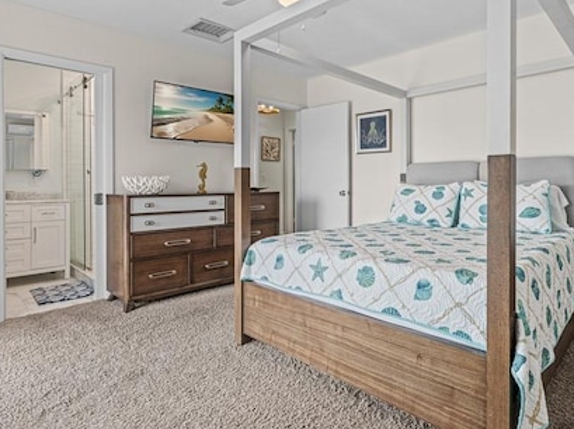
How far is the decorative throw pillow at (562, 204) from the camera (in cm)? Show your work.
Opposite edges: (557, 185), (562, 230)
Actual size ≈ 32.9 cm
Apparent size = sqrt((562 - 557)^2 + (230 - 185)^2) = 45 px
Focal length ≈ 410 px
Distance from the camera = focal length * actual size / apparent size = 410 * 32.9 / 45 = 299.8 cm
